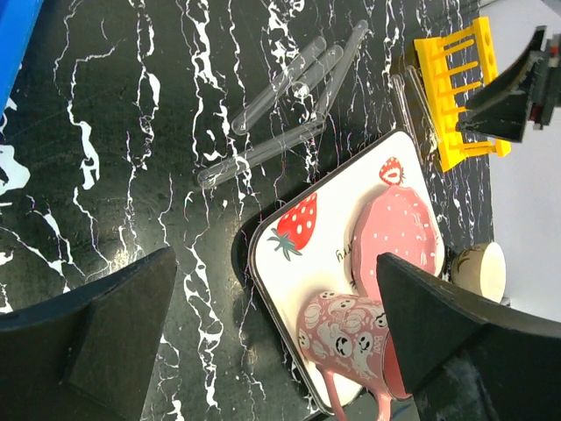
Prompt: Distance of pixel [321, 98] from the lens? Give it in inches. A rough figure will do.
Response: 17

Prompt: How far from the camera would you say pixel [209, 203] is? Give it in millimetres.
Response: 329

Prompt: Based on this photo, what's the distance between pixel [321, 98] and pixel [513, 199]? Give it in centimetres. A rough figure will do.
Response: 64

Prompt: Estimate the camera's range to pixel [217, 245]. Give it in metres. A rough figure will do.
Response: 0.33

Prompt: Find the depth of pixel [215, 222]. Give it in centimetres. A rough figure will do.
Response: 33

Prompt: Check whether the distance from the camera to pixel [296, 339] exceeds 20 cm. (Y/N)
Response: Y.

